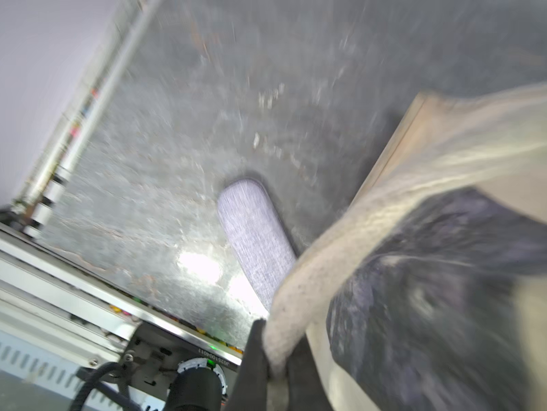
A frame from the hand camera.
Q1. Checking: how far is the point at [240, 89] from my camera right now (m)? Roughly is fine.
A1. about 0.28 metres

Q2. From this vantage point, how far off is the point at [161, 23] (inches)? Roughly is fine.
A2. about 11 inches

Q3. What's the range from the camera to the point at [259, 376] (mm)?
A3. about 66 millimetres

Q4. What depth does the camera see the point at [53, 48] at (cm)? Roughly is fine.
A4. about 25 centimetres

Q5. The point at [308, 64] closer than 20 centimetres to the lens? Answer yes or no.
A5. no

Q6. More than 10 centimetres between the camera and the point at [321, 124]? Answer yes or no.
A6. yes

